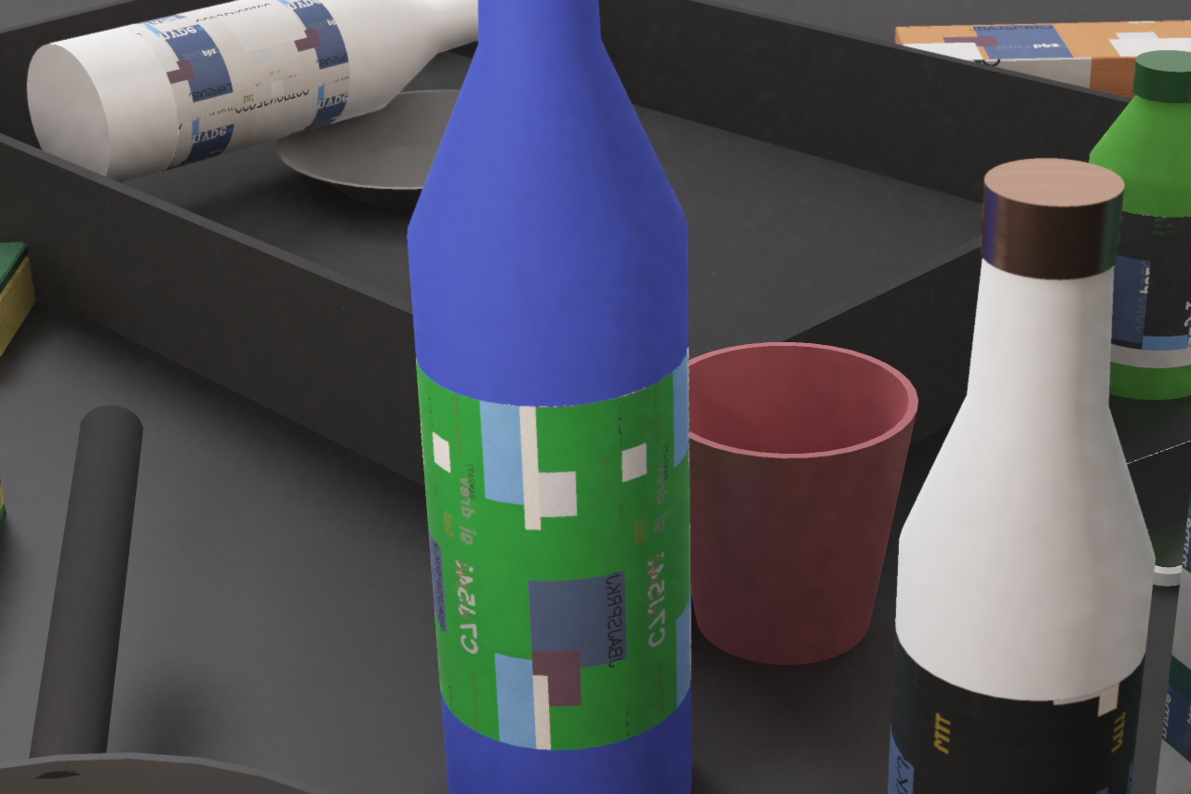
Operator: Which has the lower depth value, the bottle at (1028, 522) or the cup at (792, 512)?
Robot: The bottle.
Operator: Is the camera closer to the spot at (445, 57) than to the spot at (942, 712)? (Y/N)
Robot: N.
Operator: what's the real distance the bottle at (1028, 522) to the spot at (946, 2)
Measure in meters.
Robot: 1.018 metres.
